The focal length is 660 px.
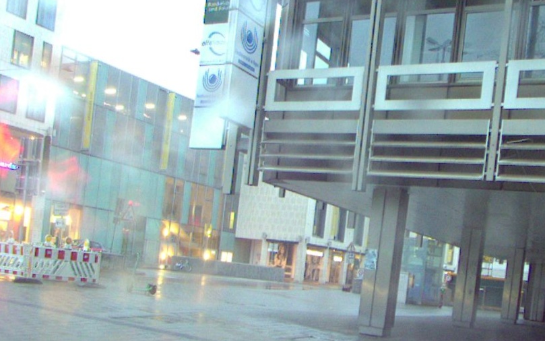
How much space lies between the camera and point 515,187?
1245 centimetres

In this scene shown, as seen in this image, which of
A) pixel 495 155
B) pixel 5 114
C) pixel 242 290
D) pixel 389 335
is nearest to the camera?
pixel 495 155

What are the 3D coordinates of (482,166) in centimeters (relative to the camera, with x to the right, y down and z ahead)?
(406, -6, 1283)

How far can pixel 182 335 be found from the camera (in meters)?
10.9

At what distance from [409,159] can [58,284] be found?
480 inches

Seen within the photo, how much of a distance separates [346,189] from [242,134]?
3.21 m

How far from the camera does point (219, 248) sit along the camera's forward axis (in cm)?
7793

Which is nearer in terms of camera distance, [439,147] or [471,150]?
[439,147]

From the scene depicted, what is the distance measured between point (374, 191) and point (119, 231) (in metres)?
10.9

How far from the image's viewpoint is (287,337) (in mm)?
12395

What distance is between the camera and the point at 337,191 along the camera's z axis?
15.9 metres

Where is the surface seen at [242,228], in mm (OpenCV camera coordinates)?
(-3503, 6689, 79888)

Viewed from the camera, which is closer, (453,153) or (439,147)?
(439,147)

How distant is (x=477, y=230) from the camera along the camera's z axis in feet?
67.1

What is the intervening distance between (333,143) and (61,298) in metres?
10.7

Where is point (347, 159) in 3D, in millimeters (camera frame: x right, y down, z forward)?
(1468, -199, 13061)

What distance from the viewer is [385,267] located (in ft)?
45.5

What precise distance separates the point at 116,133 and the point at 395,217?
54.4 m

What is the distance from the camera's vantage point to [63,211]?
22007mm

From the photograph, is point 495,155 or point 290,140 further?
point 290,140

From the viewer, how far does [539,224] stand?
17.4 metres

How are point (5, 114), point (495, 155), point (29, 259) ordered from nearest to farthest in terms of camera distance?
point (495, 155) < point (29, 259) < point (5, 114)

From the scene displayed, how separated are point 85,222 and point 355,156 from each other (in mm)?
12084
